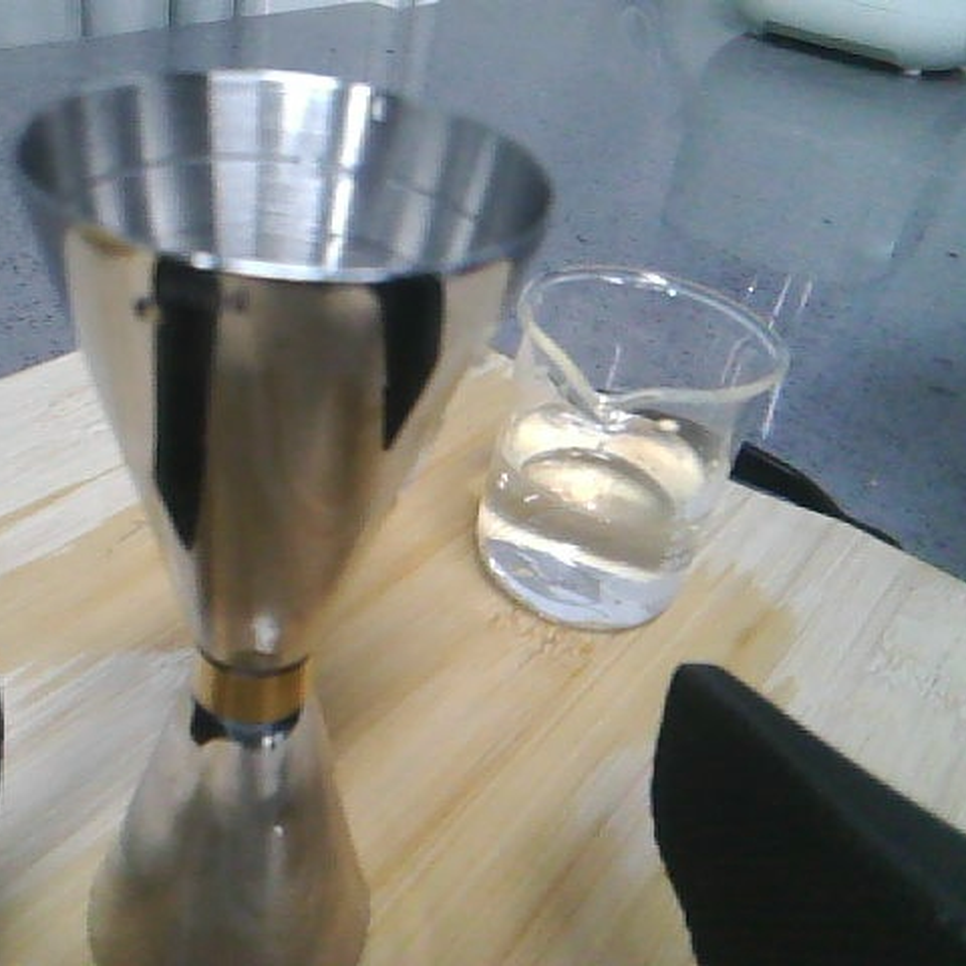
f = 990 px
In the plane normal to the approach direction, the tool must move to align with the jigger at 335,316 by zero inches to the left and two inches up.
